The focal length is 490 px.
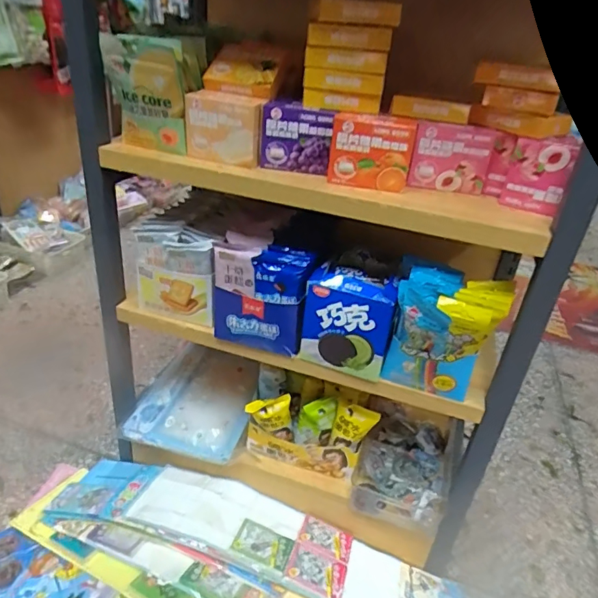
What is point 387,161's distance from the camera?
583 millimetres

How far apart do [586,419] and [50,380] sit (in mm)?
1289

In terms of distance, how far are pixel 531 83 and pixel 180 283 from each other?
510 millimetres

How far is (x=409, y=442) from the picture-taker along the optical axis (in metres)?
0.886

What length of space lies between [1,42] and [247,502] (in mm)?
1402

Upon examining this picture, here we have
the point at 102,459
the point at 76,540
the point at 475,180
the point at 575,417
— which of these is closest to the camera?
the point at 475,180

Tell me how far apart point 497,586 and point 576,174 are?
0.706 meters

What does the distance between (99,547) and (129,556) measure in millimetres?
54

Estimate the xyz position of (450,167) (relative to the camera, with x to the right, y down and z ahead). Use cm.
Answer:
(18.7, -16.1, 60.9)

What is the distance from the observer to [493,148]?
23.41 inches

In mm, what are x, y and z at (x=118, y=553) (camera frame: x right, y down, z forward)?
(-277, 390, 757)

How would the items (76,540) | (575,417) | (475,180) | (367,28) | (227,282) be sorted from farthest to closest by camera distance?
1. (575,417)
2. (76,540)
3. (227,282)
4. (475,180)
5. (367,28)

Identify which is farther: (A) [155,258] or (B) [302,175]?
(A) [155,258]

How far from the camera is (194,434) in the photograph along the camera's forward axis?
86.8 centimetres

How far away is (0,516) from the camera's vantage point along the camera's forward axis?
0.855 metres

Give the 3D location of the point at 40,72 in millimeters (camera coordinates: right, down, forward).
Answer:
(-860, -753, 1642)

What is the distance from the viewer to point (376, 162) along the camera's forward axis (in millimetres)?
584

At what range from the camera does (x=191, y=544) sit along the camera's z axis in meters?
0.756

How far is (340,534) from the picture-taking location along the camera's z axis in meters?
0.827

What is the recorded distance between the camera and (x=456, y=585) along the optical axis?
0.825 metres

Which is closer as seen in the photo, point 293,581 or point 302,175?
point 302,175

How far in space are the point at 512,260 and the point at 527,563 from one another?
546 millimetres

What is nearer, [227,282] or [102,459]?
[227,282]
